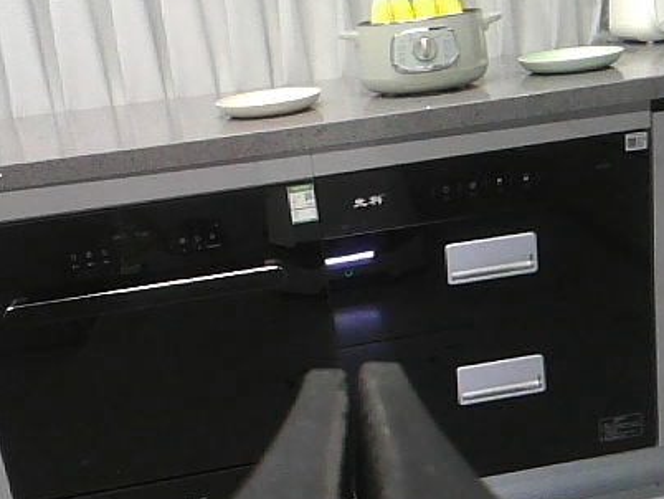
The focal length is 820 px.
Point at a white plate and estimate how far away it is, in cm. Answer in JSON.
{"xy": [293, 98], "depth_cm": 144.7}
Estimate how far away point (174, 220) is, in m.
1.351
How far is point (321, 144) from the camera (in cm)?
133.8
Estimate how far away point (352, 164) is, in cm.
136.7
